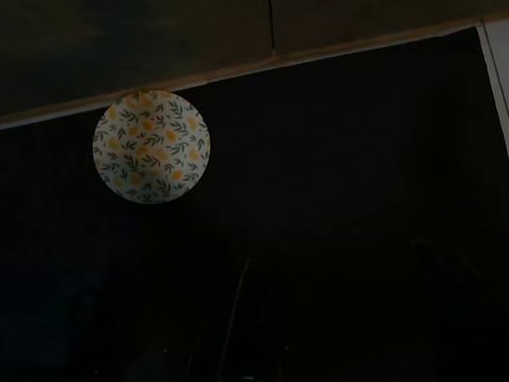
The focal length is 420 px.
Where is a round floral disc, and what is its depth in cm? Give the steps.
Pixel: (151, 145)
Edges: (93, 147), (210, 147)
Apparent span = 210 - 93 = 117 px
Actual span: about 19.2 cm
Distance = focal length * actual span / apparent span = 420 * 19.2 / 117 = 68.9 cm
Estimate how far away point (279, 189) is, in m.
0.698
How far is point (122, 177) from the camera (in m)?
0.686
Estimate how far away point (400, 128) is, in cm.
72.1
